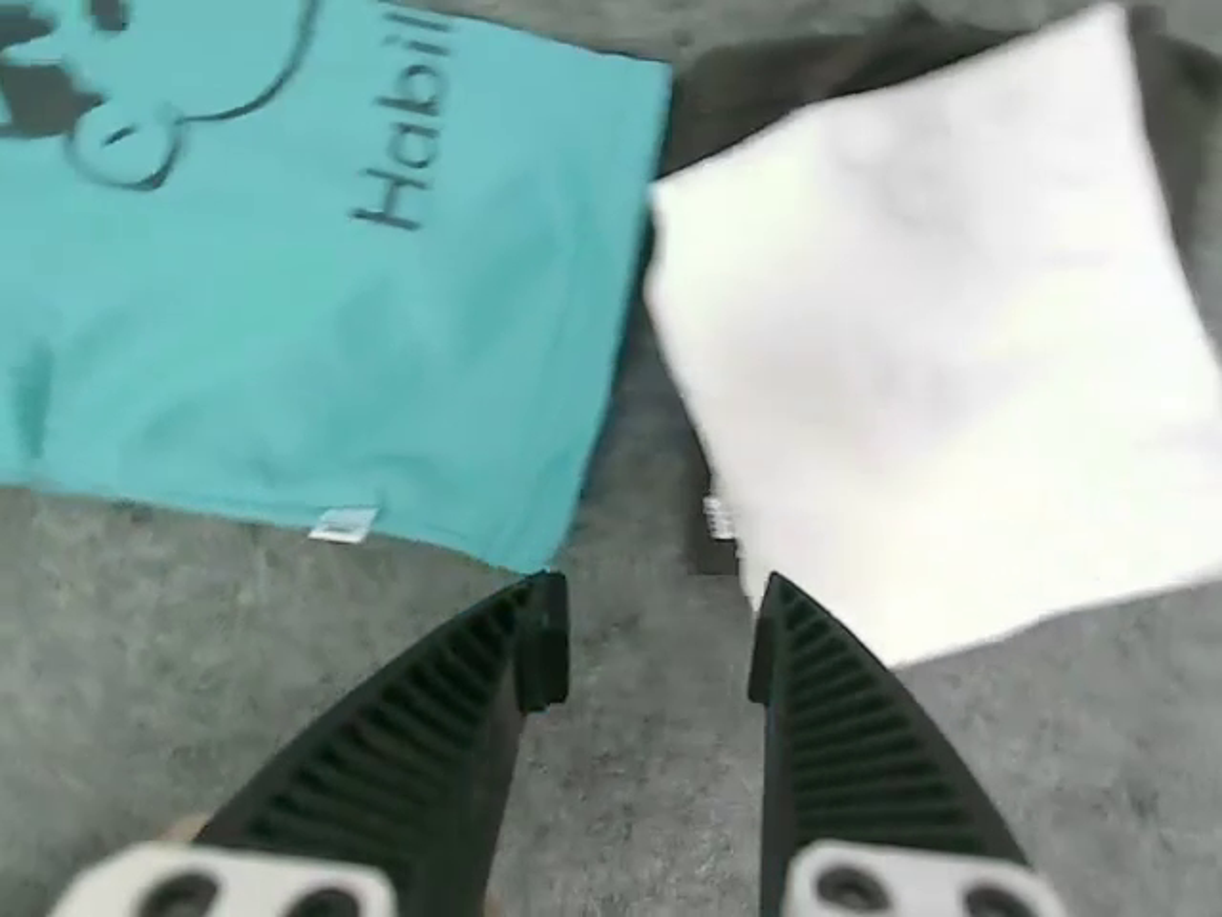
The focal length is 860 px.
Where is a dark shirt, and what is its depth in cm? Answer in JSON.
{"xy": [764, 98], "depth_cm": 26.5}
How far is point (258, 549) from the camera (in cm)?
25.9
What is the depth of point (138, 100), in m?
0.24
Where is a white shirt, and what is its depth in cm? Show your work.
Position in the image: (936, 365)
Edges: (868, 93), (1017, 629)
Size in the image = √((1017 − 868)² + (629 − 93)²) = 556 px
Actual size ≈ 16.0 cm
Distance = focal length × actual size ÷ size in the image = 860 × 16.0 ÷ 556 = 24.7 cm
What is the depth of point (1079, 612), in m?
0.30
